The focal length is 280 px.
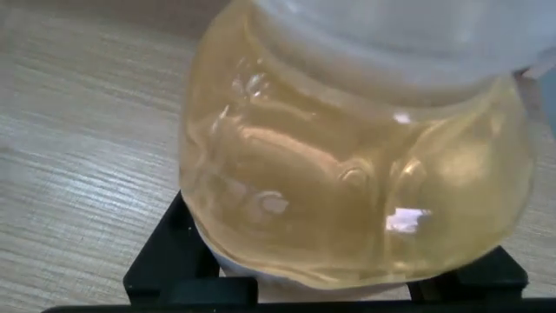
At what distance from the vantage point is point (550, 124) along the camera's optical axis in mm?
268

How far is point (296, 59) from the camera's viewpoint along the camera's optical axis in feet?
0.80

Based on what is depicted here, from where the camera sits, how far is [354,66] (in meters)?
0.25

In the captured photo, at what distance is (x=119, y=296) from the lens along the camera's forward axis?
167 mm

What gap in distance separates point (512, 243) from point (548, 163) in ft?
0.30

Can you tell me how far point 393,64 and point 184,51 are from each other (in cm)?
18.9

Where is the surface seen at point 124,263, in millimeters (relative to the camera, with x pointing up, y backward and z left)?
(-67, -176, 95)

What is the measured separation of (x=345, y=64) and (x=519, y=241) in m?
0.19

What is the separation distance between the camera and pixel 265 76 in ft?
0.76

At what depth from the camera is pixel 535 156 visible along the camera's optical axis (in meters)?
0.24

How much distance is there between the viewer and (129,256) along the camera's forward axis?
6.97 inches

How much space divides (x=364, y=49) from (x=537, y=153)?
17.8 cm

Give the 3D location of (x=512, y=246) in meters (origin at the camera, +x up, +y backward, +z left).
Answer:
(-0.066, -0.206, -0.172)

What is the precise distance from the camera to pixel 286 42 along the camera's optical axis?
9.66 inches

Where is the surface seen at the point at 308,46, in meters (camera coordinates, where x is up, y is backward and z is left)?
(0.096, -0.247, -0.028)

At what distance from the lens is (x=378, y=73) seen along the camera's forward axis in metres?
0.25
